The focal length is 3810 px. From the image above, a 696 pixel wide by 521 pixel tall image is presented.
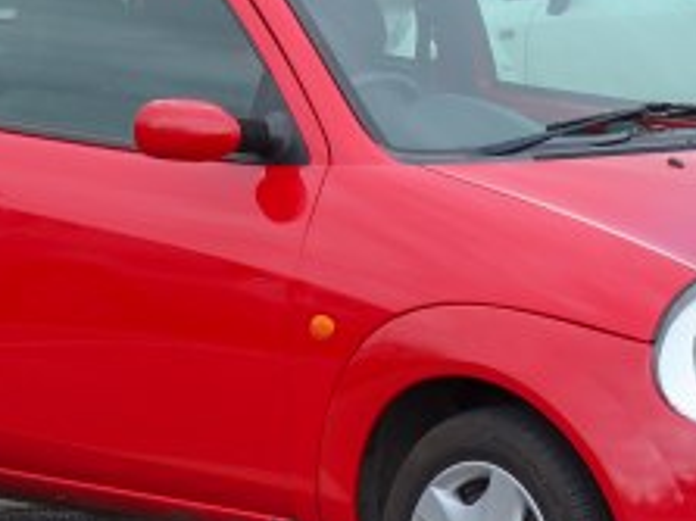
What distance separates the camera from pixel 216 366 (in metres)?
6.91

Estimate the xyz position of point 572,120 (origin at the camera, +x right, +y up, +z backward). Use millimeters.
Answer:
(421, 263, -7134)

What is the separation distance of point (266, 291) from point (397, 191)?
307 mm

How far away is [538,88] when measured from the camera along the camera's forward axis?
7.28 metres

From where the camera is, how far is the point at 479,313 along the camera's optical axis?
6458 mm

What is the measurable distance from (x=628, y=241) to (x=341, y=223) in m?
0.57

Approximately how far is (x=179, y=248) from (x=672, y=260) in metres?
1.02

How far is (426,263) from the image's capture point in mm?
6585

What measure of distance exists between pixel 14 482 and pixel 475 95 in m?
1.19

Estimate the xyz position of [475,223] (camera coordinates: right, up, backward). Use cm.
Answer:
(22, 6, -658)

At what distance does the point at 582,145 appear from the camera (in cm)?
698

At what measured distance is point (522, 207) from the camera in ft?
21.6

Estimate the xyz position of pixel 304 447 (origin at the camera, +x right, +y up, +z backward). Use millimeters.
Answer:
(-78, -332, -6772)

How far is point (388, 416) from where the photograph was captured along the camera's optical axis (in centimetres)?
669

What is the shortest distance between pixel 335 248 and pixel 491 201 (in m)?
0.30

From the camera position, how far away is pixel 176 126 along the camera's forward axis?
6869 mm

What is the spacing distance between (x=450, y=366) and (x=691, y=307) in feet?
1.43

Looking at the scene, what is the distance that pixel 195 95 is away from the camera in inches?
282
